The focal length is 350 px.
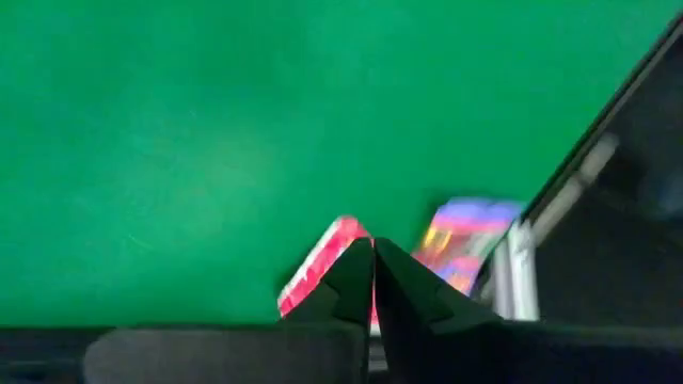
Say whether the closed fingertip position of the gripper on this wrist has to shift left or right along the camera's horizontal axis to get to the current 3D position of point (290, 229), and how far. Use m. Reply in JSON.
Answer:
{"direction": "left", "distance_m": 0.038}

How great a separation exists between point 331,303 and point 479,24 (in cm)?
14.7

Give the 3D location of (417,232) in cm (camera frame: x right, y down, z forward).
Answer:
(4.6, 2.3, 21.5)

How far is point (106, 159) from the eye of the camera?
0.13 m

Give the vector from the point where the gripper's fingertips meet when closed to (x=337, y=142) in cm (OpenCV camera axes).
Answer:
(-1.3, -4.4, 5.2)

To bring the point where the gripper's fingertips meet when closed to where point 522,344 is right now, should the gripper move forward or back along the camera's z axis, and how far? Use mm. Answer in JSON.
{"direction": "back", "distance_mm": 75}

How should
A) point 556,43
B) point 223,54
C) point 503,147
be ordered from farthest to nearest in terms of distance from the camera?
point 503,147, point 556,43, point 223,54

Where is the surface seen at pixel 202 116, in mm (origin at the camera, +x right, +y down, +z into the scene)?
(-55, -31, 134)

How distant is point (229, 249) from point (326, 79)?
9.5 cm

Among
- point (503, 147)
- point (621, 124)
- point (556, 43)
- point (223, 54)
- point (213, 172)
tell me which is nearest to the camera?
point (223, 54)

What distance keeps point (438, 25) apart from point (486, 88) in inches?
1.81

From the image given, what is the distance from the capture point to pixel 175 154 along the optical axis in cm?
13.8

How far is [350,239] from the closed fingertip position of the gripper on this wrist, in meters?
0.09

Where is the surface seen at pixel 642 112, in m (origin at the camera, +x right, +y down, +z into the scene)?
(0.203, -0.056, 0.231)

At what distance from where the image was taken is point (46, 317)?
0.16m

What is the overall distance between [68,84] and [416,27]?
5.15 inches

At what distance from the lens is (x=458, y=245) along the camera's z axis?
0.22 metres

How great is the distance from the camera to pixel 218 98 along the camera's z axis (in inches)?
5.24

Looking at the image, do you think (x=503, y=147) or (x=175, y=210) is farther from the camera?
(x=503, y=147)

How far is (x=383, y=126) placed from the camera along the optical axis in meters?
0.17

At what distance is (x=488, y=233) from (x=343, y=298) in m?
0.19

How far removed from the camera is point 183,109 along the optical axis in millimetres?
130

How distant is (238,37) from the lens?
12.4 cm

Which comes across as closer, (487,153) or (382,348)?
(487,153)

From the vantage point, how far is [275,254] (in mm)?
185

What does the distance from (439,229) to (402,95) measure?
0.09 m

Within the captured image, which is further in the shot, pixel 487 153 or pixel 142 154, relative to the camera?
pixel 487 153
